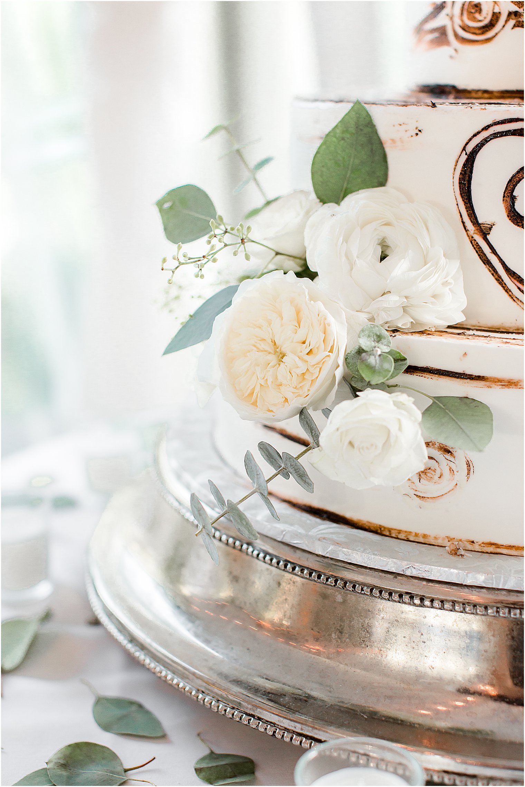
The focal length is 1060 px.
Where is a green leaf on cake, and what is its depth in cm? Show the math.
Pixel: (349, 157)
Edge pixels: (328, 202), (369, 114)
Span in the image = √((369 - 328)² + (202 - 114)²) = 97 px
Actual span ≈ 4.3 cm
Distance = focal length · actual span / span in the image = 1060 · 4.3 / 97 = 47.0 cm
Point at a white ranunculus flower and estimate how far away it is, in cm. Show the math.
Pixel: (388, 260)
Edge pixels: (314, 213), (464, 308)
Span in the image = √((464 - 314)² + (308 - 213)²) = 178 px
Actual span ≈ 7.5 cm
Distance = focal length · actual span / span in the image = 1060 · 7.5 / 178 = 44.7 cm
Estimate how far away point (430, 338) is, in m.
0.454
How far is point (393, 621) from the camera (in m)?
0.450
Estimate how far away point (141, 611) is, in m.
0.533
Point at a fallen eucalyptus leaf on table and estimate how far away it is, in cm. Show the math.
Pixel: (124, 716)
Edge pixels: (82, 682), (165, 734)
Span in the image = √((165 - 82)² + (734 - 682)²) = 98 px
Actual span ≈ 4.7 cm
Distance = focal length · actual span / span in the image = 1060 · 4.7 / 98 = 50.8 cm
